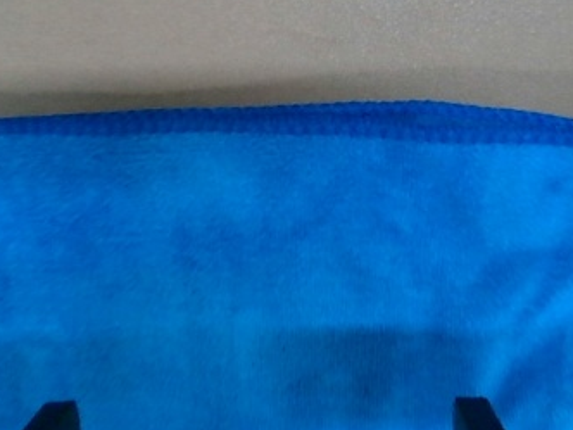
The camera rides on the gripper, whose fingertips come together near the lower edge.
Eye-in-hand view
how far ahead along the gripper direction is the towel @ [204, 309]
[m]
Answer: 0.022 meters.
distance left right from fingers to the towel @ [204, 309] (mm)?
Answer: 18 millimeters to the left.
